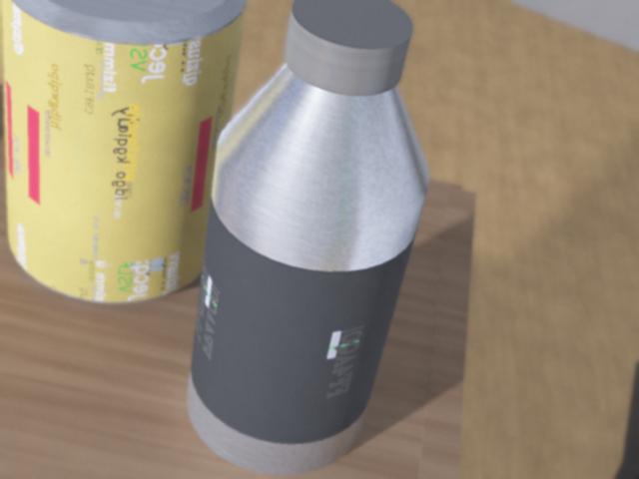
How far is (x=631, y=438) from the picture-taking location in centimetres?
93.2

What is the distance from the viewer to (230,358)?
30.7cm

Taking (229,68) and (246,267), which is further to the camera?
(229,68)

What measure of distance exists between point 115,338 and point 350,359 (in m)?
0.097

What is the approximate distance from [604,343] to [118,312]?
1894 mm

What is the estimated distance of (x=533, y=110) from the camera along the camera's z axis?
109.80 inches

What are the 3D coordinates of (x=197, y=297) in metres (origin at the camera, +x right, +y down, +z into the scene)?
(-0.043, 0.021, 0.384)

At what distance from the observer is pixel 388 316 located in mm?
308

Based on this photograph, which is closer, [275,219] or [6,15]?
[275,219]

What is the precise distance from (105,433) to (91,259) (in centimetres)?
5.9

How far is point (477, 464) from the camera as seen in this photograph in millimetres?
1862

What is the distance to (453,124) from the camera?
8.785 feet

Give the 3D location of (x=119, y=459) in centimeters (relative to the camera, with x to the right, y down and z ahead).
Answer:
(-6.0, 6.6, 32.6)

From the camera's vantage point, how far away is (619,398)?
203.9 cm

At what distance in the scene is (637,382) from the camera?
996 millimetres

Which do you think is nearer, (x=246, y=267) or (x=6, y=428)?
(x=246, y=267)

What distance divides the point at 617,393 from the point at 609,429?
9.8 cm
